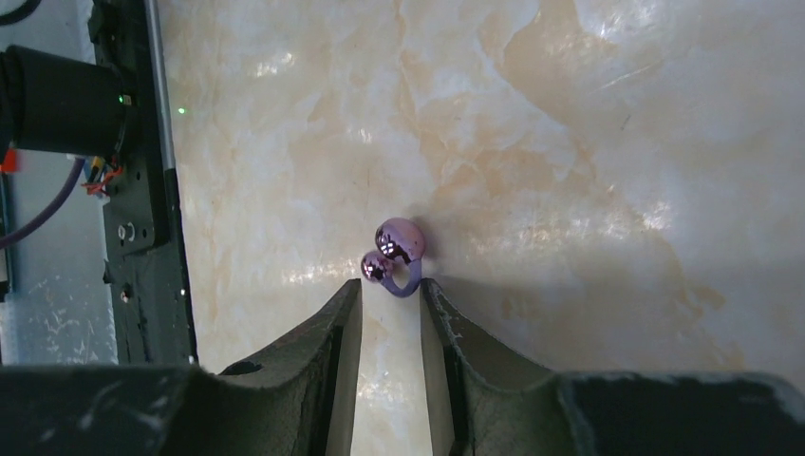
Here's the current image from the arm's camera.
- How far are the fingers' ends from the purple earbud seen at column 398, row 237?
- about 0.019 m
